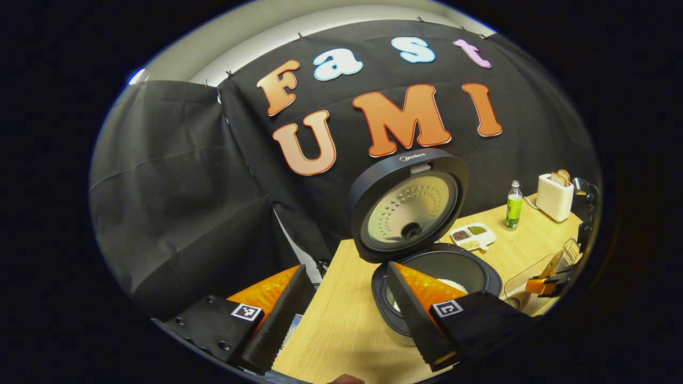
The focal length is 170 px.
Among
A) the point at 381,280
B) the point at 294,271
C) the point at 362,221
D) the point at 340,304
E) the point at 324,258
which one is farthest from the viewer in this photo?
the point at 324,258

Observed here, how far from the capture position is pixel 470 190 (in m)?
0.595

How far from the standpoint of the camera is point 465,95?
0.460 m

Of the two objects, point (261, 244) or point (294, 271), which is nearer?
point (294, 271)

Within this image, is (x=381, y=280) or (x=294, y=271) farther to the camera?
(x=381, y=280)

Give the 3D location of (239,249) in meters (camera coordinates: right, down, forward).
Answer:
(-0.456, 0.290, 0.637)

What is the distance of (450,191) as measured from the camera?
0.266 meters

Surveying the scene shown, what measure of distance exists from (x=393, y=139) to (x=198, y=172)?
850 mm

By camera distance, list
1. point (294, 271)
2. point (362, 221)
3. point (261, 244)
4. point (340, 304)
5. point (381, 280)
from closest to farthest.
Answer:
point (294, 271) → point (362, 221) → point (381, 280) → point (340, 304) → point (261, 244)

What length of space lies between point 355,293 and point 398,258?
23.4 centimetres

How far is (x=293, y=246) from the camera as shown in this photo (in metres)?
1.090

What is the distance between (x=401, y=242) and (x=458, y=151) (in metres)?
0.531

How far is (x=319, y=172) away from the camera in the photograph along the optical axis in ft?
2.622

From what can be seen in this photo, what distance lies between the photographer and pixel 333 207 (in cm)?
86.6

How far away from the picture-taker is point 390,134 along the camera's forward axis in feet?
2.048

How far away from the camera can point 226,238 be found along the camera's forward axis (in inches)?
23.36

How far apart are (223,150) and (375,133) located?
776 millimetres

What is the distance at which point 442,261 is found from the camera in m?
0.309

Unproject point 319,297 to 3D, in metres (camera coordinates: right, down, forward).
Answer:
(-0.069, 0.395, 0.468)

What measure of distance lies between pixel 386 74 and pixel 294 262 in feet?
4.260

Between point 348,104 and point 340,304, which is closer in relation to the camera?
point 340,304

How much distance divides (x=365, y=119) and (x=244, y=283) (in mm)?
969

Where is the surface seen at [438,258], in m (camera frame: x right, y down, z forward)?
(0.224, 0.168, 0.314)
